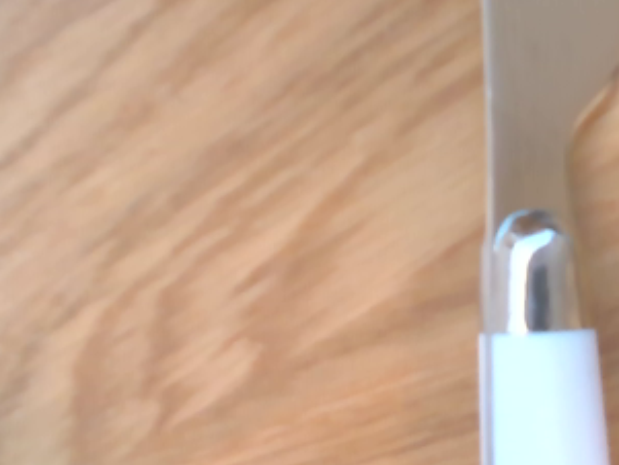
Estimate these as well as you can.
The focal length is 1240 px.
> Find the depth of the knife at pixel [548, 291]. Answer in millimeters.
The knife at pixel [548, 291] sits about 137 millimeters away.
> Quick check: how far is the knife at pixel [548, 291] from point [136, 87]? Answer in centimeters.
Roughly 5.2 centimeters.
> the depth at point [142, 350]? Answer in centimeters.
Point [142, 350] sits about 14.4 centimeters away.
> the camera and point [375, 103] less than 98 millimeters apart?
no
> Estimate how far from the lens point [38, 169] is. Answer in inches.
About 5.7 inches from the camera.
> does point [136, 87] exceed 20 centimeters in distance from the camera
no
